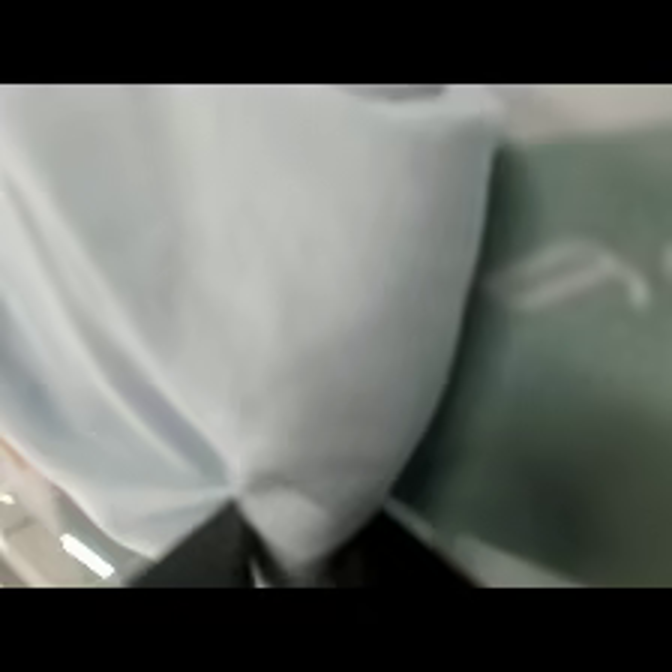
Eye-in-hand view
The distance between the lens and the spot at pixel (616,319) is 0.103 m.
The distance between the lens and the spot at pixel (514,175) is 0.103 m.
The camera is separated from the spot at pixel (547,271) by 0.106 m.
The camera sees the spot at pixel (559,226) at a depth of 0.102 m.
The spot at pixel (616,319) and the spot at pixel (559,226) sit about 0.016 m from each other.
The z-distance from the camera to the spot at pixel (535,319) is 0.111 m.
